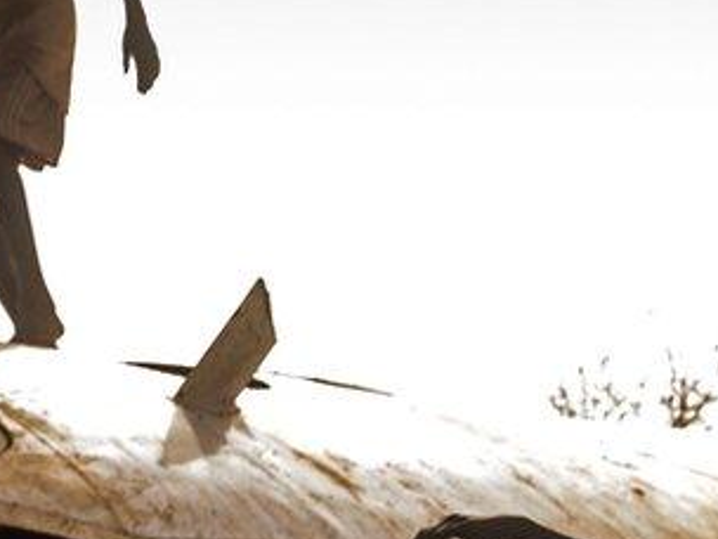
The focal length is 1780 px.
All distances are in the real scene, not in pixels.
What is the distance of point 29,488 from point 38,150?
105 inches

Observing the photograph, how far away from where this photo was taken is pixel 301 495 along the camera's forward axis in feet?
15.5

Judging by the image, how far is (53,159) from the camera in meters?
6.72

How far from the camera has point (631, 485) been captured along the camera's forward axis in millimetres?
6011

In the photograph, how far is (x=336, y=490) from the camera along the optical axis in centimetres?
486

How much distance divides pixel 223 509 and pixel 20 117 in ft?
8.51

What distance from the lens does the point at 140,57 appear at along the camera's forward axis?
6.90 metres

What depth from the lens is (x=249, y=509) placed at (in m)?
4.53

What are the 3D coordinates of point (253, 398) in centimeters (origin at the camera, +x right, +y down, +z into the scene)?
(-33, 40, 558)

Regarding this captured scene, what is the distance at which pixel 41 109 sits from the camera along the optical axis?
6.70 metres

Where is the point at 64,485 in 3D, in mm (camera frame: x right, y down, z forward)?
(-691, 511, 4256)

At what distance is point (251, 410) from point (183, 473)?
2.69ft

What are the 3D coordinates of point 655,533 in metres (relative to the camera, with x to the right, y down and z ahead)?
(0.95, 0.85, 5.66)

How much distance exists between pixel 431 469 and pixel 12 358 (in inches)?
50.5

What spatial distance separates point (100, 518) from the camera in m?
4.20

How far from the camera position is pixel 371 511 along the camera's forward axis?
4839mm
